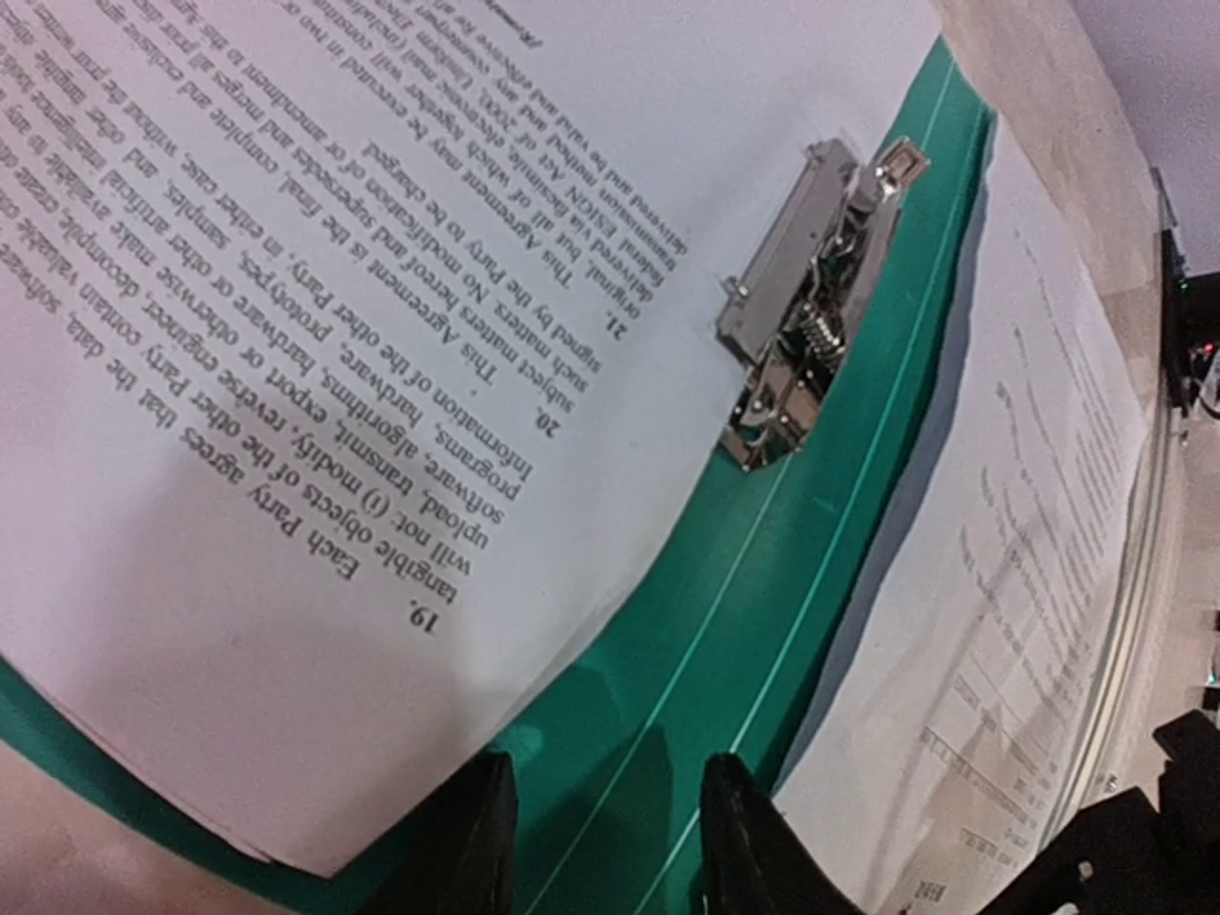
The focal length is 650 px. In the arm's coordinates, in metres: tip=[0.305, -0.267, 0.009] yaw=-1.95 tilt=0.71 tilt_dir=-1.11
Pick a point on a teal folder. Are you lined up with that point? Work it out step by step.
Teal folder: at (706, 668)
Spot straight below the gripper: (574, 759)
Offset right in the picture ~ 0.028 m
Offset up in the picture ~ 0.013 m
Picture right, in the arm's axes = (cos(yaw), sin(yaw)) = (cos(-1.95), sin(-1.95)) = (-0.370, -0.929)
Picture up, in the arm's axes = (-sin(yaw), cos(yaw)) = (0.929, -0.370)
Move = offset right * picture right + offset up * picture up = 0.028 * (-0.370, -0.929) + 0.013 * (0.929, -0.370) = (0.002, -0.031) m
Target = tip + move = (0.305, -0.267) + (0.002, -0.031) = (0.307, -0.298) m
Length of the move = sqrt(0.002**2 + (-0.031)**2) = 0.031 m
Lined up (within 0.02 m)? 0.031 >= 0.02, so no
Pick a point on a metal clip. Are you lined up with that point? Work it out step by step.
Metal clip: at (797, 304)
Spot straight below the gripper: (574, 759)
Offset right in the picture ~ 0.047 m
Offset up in the picture ~ 0.084 m
Picture right, in the arm's axes = (cos(yaw), sin(yaw)) = (cos(-1.95), sin(-1.95)) = (-0.370, -0.929)
Picture up, in the arm's axes = (-sin(yaw), cos(yaw)) = (0.929, -0.370)
Move = offset right * picture right + offset up * picture up = 0.047 * (-0.370, -0.929) + 0.084 * (0.929, -0.370) = (0.061, -0.075) m
Target = tip + move = (0.305, -0.267) + (0.061, -0.075) = (0.366, -0.342) m
Length of the move = sqrt(0.061**2 + (-0.075)**2) = 0.097 m
Lined up (within 0.02 m)? 0.097 >= 0.02, so no
